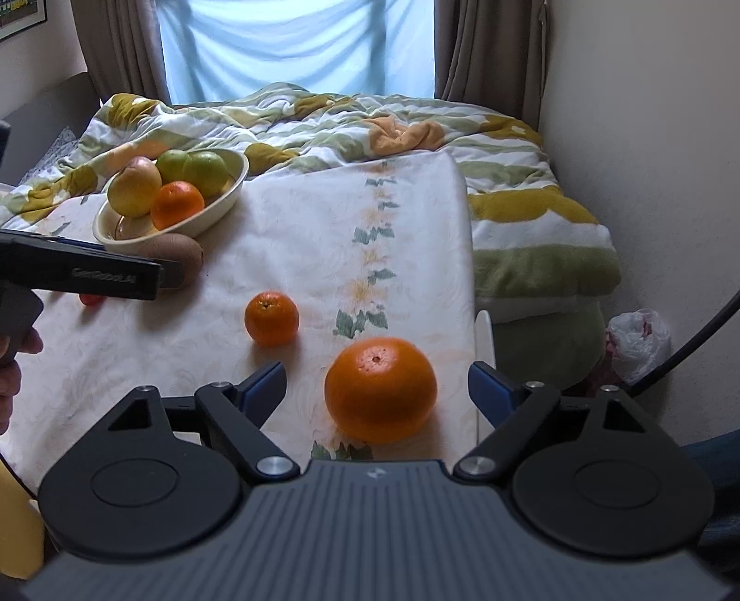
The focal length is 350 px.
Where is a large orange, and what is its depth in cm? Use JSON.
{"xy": [381, 383], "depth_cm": 14.9}
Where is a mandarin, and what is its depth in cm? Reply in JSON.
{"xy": [178, 201], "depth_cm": 27.2}
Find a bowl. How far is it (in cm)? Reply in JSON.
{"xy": [121, 232], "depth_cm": 30.6}
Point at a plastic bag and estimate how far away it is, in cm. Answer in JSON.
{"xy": [638, 336], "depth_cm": 49.8}
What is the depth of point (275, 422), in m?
0.183
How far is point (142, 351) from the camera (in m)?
0.212
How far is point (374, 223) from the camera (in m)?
0.308
